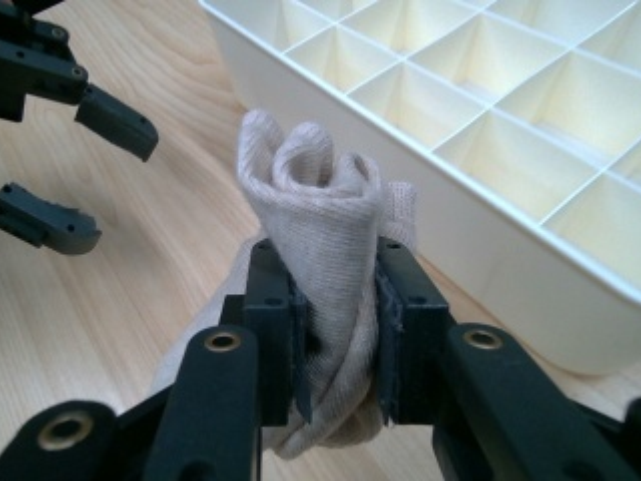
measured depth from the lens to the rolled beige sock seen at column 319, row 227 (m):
0.07
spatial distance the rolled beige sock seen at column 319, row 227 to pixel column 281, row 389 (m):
0.03
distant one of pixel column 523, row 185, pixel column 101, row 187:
pixel column 101, row 187
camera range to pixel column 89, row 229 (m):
0.17
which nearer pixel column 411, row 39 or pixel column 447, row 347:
pixel column 447, row 347
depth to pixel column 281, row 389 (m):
0.07
